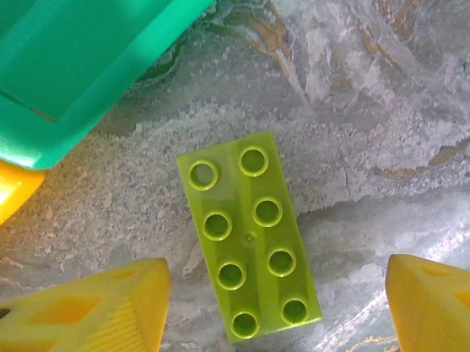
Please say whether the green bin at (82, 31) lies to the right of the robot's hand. no
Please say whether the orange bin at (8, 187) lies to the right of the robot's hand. no
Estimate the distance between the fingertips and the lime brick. roughly 1.7 centimetres
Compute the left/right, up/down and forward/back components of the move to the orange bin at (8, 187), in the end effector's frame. The gripper should go 7.3 centimetres to the left, 2.4 centimetres up and 0.6 centimetres forward.
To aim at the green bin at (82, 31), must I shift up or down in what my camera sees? Up, in its own frame.
